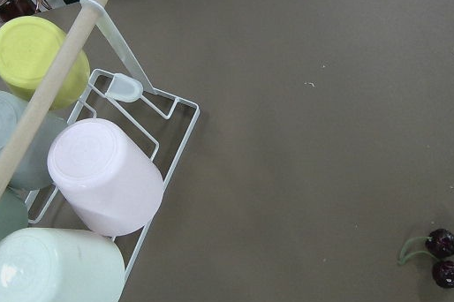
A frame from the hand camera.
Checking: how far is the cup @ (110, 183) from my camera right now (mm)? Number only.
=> 280
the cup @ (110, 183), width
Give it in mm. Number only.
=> 62
